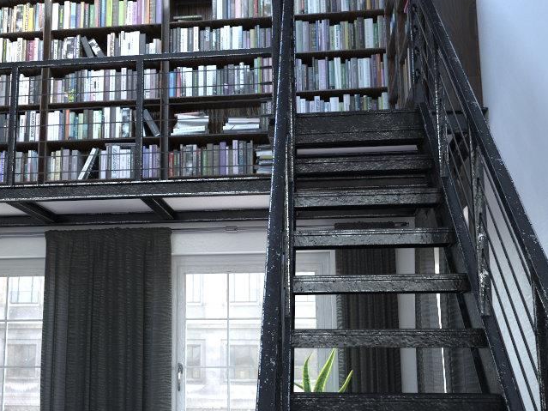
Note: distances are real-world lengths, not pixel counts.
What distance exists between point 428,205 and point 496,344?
93cm

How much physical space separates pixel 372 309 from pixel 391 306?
0.13m

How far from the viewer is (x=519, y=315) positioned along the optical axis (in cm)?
295

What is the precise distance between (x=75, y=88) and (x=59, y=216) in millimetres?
948

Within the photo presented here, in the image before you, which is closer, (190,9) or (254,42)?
(254,42)

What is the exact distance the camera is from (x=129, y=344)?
5.26 m

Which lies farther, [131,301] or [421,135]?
[131,301]

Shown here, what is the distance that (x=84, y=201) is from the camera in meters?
5.07

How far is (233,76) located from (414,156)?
263 cm

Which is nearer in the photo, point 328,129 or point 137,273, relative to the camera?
point 328,129

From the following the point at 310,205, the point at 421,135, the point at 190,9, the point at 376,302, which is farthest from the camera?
the point at 190,9

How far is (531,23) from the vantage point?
2.70 metres

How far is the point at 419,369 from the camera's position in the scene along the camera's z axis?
4848 millimetres

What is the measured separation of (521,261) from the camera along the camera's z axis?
5.87 ft

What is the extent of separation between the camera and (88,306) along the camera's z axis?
530 centimetres

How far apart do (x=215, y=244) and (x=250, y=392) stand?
42.4 inches

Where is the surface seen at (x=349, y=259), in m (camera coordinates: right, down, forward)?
(0.51, 0.37, 5.26)

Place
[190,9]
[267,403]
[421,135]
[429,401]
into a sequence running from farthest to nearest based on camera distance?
[190,9] → [421,135] → [429,401] → [267,403]

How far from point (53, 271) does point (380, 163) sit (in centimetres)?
316

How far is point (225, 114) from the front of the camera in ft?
18.5

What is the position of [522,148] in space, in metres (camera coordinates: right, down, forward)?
(0.90, -0.20, 2.85)

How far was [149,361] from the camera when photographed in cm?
526

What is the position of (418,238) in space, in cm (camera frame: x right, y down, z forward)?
(49, 11, 262)
